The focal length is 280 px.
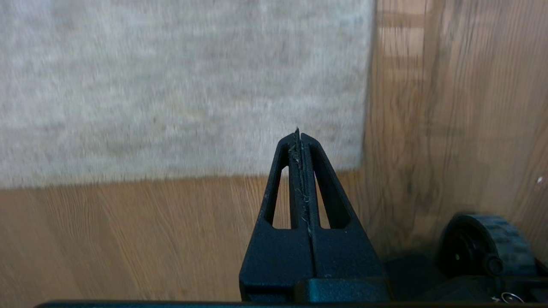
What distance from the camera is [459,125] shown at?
0.446 m

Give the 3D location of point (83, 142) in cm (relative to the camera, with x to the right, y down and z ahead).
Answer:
(-33.2, -3.0, 47.5)

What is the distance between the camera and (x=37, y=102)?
1.467ft

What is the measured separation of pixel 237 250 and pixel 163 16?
0.439m

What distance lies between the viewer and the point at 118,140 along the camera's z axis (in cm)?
47.0

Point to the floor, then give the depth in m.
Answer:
(129, 239), 0.569 m

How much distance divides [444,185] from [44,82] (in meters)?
0.697

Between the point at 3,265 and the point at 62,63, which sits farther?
the point at 3,265

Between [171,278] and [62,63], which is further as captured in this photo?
[171,278]

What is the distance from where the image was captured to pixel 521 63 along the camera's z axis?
40.2cm

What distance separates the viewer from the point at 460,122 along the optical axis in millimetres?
444

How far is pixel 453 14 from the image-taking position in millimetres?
381

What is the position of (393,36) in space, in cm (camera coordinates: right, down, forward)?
(17.5, -18.0, 39.7)

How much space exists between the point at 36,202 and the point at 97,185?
5.63 inches

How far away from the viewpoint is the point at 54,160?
1.618 ft

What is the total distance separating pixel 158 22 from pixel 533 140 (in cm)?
62.2

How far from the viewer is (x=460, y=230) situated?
0.470 m
